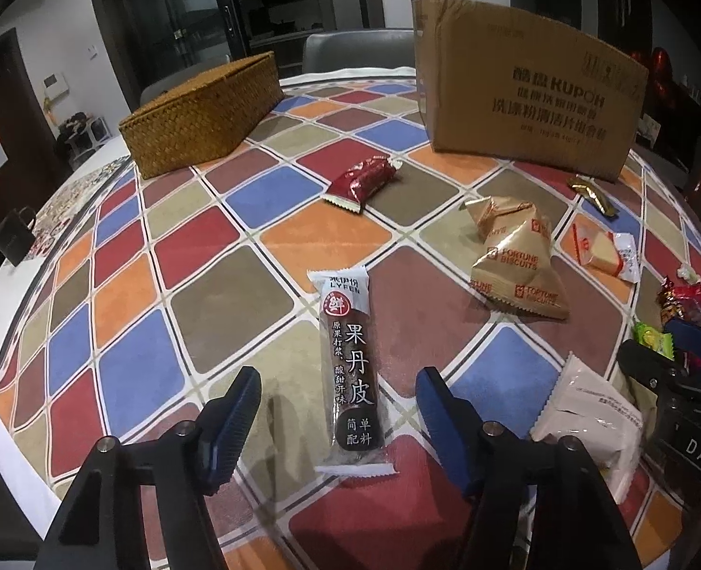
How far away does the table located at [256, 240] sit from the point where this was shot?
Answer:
~195mm
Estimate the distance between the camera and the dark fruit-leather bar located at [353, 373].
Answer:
~114mm
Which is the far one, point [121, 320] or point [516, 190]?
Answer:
Point [516, 190]
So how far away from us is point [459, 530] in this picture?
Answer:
~81mm
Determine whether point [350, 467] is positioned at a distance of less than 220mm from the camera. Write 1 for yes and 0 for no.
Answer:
1
